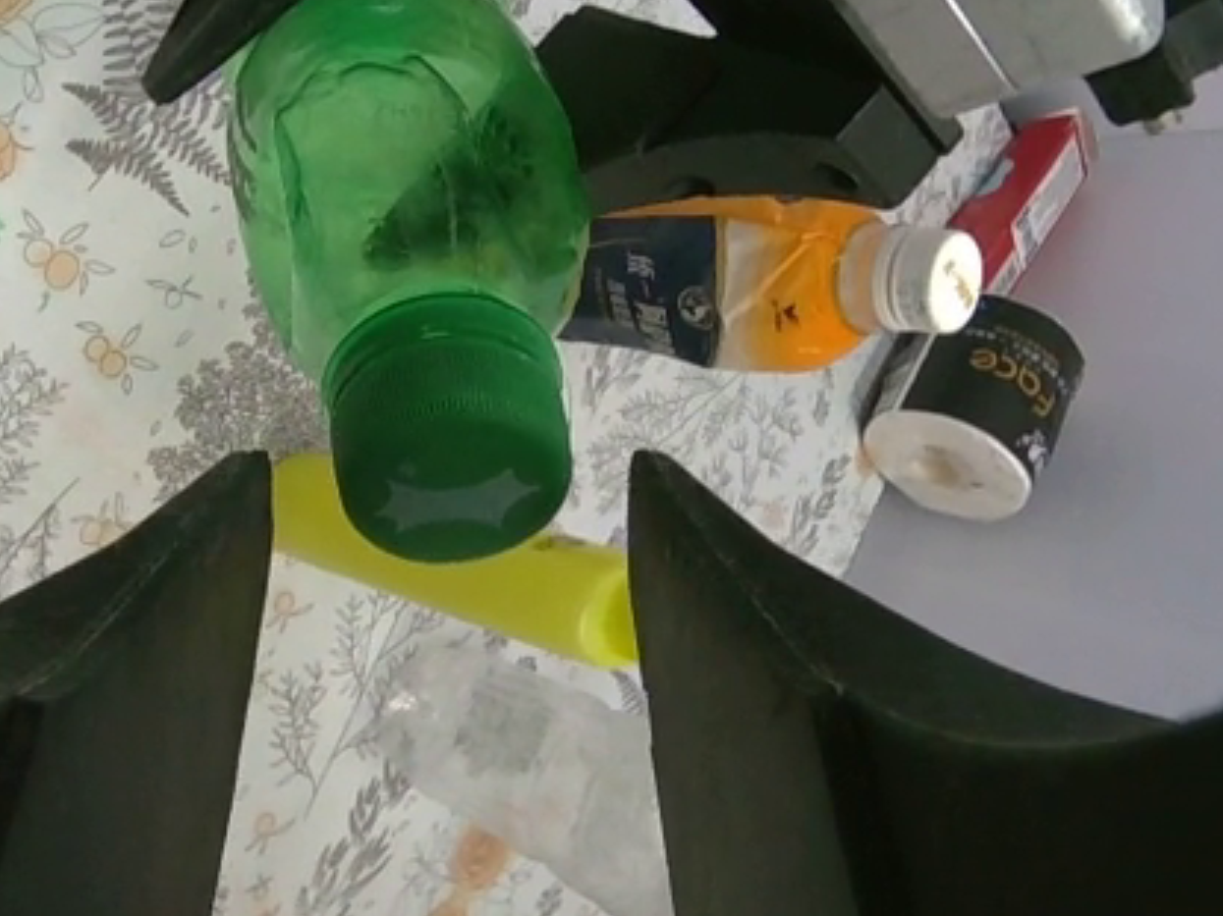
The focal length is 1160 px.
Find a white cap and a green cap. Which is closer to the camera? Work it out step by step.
White cap: at (941, 278), depth ≈ 32.2 cm
Green cap: at (452, 452), depth ≈ 13.7 cm
Compare the depths: 13.7 < 32.2
Closer: green cap
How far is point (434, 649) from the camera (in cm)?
50.5
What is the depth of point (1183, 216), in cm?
77.4
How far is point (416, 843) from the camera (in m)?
0.505
